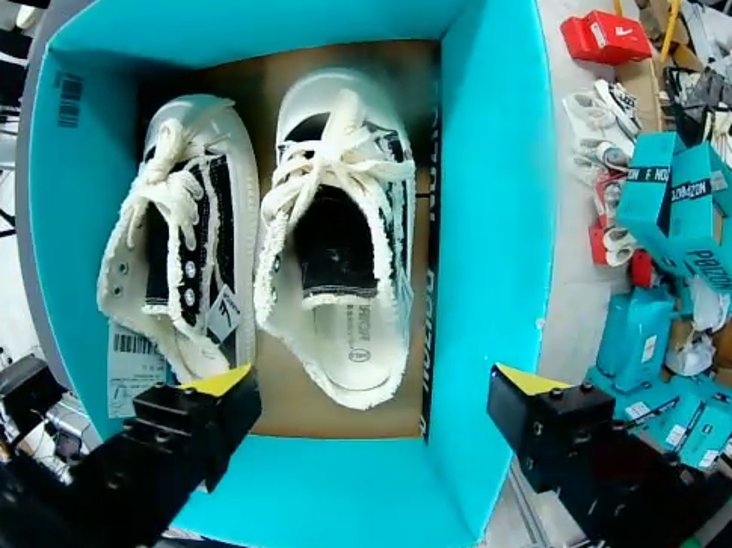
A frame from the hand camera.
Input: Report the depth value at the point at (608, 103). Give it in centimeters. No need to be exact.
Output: Relative to the camera, the point at (608, 103) sits at a depth of 82 centimeters.
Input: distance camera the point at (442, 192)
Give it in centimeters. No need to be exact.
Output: The point at (442, 192) sits 23 centimeters from the camera.
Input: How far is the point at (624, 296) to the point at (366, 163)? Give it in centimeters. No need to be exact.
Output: The point at (624, 296) and the point at (366, 163) sit about 135 centimeters from each other.
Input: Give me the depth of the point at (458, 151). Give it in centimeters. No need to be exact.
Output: The range from the camera to the point at (458, 151) is 19 centimeters.
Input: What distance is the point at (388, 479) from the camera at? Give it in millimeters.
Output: The z-distance from the camera to the point at (388, 479) is 260 millimeters.
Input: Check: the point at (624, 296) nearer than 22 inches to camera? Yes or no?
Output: No
